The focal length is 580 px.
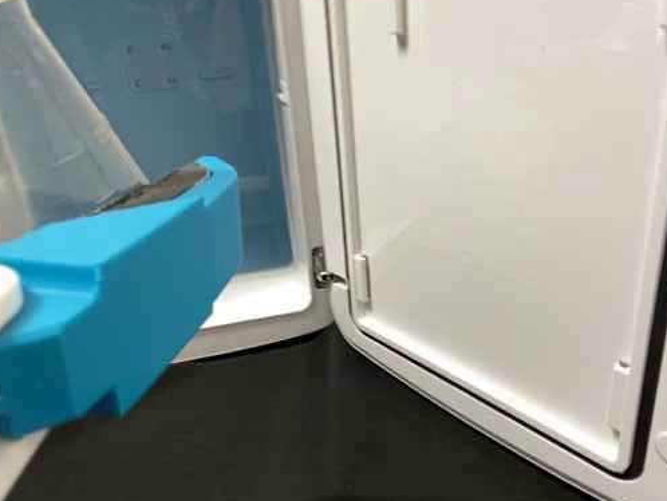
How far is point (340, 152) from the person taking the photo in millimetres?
376

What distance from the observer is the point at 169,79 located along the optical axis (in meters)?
0.56

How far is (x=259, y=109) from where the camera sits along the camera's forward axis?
58.3cm

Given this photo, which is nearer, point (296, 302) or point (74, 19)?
point (296, 302)

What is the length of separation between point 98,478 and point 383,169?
0.824 feet

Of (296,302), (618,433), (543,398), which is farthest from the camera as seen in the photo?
(296,302)

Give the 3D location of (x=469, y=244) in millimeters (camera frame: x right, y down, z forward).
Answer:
(73, -3, 312)

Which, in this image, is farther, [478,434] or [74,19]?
[74,19]

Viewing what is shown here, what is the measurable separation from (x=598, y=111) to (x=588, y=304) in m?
0.09

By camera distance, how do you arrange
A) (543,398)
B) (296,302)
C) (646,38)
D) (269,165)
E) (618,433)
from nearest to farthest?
(646,38) → (618,433) → (543,398) → (296,302) → (269,165)

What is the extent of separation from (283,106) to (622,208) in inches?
10.00

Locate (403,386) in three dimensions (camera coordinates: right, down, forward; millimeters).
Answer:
(48, 92, 392)

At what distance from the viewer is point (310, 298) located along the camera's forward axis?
45.2 centimetres

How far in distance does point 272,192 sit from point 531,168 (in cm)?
39.1

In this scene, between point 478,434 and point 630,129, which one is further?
point 478,434

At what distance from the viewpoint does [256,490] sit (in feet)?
1.07

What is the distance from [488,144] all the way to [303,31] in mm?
156

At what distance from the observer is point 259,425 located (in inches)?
14.75

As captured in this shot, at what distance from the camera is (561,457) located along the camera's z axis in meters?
0.30

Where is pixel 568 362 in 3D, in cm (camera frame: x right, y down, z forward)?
(11.3, 5.4, 28.1)

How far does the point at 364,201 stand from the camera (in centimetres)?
37.6

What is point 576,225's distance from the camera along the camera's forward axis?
257 mm

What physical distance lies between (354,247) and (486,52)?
6.36 inches
